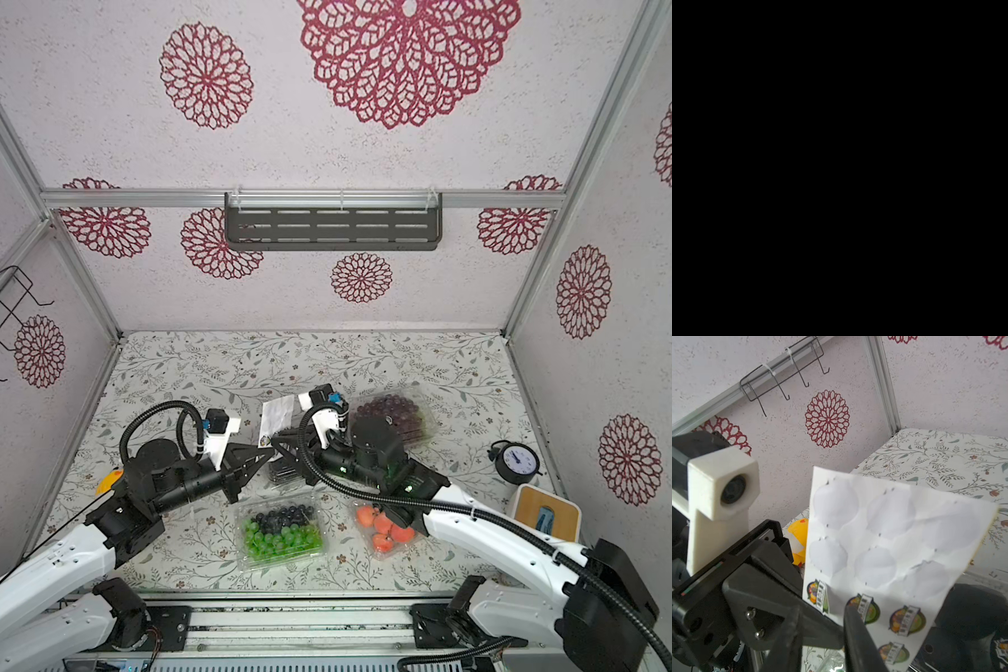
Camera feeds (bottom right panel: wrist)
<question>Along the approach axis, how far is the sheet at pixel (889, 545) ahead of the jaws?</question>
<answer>In the pointing direction, the distance still to close between the jaws and the sheet at pixel (889, 545) is 2.0 centimetres.</answer>
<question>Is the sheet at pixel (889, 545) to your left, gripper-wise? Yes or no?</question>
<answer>no</answer>
